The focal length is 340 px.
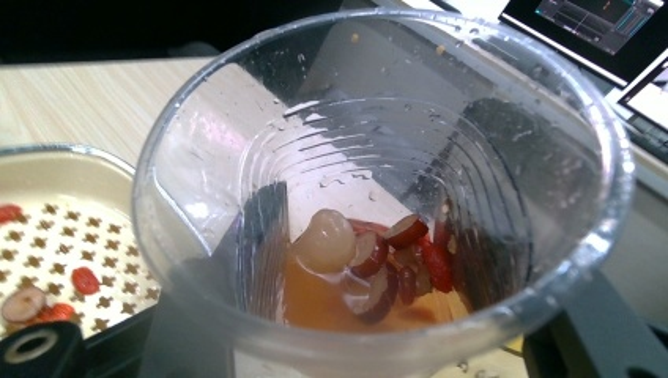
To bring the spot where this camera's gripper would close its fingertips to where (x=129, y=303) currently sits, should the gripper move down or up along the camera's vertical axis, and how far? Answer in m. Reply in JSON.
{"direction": "down", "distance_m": 0.051}

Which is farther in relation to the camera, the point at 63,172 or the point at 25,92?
the point at 25,92

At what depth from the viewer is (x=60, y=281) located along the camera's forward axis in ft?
0.544

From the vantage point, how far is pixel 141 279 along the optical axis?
0.597ft

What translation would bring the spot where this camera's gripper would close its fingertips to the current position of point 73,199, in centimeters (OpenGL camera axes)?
(-15.7, 0.0, -8.1)

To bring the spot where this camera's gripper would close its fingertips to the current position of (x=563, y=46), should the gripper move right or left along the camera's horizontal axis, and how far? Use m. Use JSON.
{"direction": "right", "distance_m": 0.991}

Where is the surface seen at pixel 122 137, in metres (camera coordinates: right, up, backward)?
(-0.242, 0.058, -0.389)

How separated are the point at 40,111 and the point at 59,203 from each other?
0.265 m

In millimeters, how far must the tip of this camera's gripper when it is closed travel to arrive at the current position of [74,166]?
174

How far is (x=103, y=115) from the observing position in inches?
15.80

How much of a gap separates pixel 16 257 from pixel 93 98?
0.318m

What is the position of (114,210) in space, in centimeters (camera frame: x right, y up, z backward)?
(-12.8, -1.3, -19.9)

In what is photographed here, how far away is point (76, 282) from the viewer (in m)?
0.167

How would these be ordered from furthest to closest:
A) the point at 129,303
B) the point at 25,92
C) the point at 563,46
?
the point at 563,46
the point at 25,92
the point at 129,303

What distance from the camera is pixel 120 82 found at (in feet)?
1.495

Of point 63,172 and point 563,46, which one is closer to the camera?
point 63,172

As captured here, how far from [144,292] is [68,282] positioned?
0.034 m

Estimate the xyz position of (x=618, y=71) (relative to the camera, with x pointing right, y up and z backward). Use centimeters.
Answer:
(116.6, 47.9, -139.2)

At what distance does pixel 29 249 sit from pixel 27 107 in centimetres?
29.3

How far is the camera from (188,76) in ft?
1.744

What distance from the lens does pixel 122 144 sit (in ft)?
1.258

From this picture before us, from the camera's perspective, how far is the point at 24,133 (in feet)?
1.137

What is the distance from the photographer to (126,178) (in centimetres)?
19.5

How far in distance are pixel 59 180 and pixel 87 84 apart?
31.0cm

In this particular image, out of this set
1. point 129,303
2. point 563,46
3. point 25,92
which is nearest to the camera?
point 129,303

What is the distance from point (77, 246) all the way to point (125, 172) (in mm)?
46
